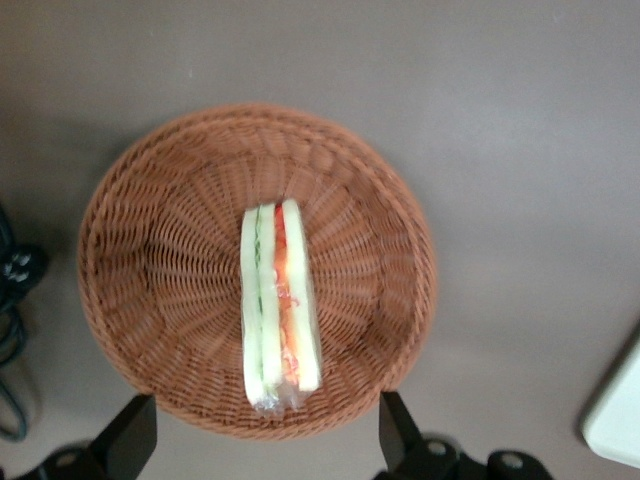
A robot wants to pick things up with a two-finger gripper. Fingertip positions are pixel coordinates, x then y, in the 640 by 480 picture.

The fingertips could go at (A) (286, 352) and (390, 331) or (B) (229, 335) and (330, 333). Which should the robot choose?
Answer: B

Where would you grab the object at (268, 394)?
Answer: [[218, 343], [340, 324]]

